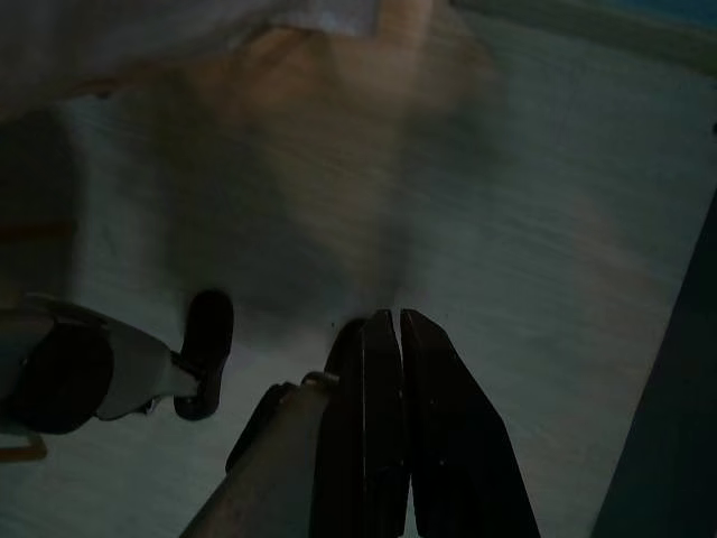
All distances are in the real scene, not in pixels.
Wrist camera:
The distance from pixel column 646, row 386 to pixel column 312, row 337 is 465 millimetres.
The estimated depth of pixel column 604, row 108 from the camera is 625 millimetres.
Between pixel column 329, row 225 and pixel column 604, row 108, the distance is 414 millimetres.
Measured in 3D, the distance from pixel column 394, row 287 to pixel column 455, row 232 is 114 millimetres.
